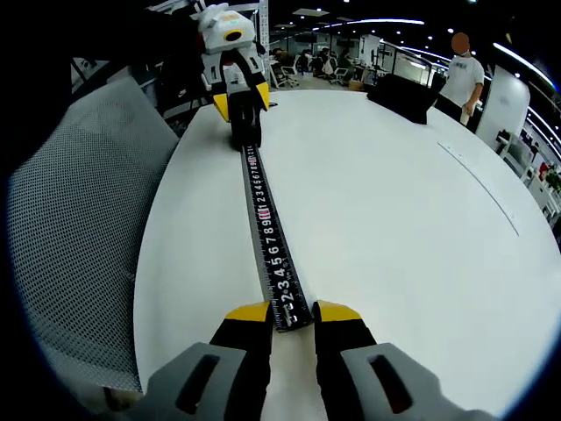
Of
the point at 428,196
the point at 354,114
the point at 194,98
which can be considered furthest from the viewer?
the point at 194,98

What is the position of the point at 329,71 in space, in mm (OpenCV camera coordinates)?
(1019, -3505, 3468)

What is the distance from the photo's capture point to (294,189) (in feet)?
0.691

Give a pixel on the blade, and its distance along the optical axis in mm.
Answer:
(267, 224), 164 mm

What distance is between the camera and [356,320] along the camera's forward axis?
78 millimetres

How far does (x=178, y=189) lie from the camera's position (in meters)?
0.219

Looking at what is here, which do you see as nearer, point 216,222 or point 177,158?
point 216,222

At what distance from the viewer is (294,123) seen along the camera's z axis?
0.340 m

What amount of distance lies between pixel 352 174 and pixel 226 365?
0.234 meters

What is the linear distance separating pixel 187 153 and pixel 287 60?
4.546 metres

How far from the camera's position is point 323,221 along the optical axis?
0.587 ft

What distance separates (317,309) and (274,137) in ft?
0.912

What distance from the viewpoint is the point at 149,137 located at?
0.808 feet

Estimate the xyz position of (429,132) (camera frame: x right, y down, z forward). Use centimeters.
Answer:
(40.0, -23.1, 37.0)

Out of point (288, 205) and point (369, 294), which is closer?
point (369, 294)

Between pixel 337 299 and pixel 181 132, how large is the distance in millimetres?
1604

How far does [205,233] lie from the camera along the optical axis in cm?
17.2

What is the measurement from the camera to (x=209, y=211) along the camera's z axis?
0.191m
